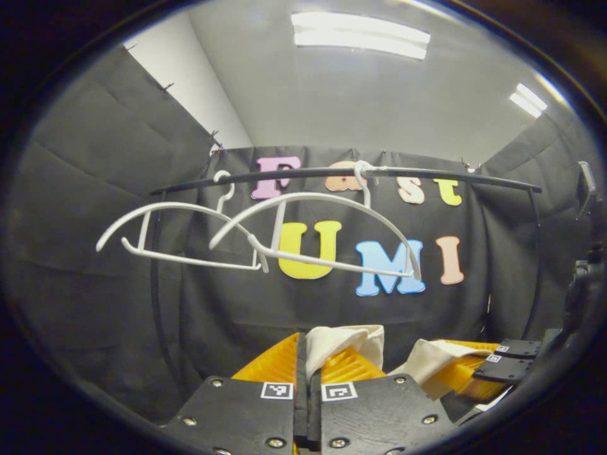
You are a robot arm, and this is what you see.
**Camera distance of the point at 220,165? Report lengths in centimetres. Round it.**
126 cm or so.

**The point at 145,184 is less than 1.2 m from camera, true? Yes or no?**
yes

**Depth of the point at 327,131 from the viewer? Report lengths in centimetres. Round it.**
It's roughly 238 cm from the lens.

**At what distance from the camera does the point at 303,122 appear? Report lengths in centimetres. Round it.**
I'd say 228 cm.

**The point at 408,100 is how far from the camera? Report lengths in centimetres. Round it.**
I'd say 161 cm.

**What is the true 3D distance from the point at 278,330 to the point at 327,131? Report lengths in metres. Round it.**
My estimate is 2.56 m.

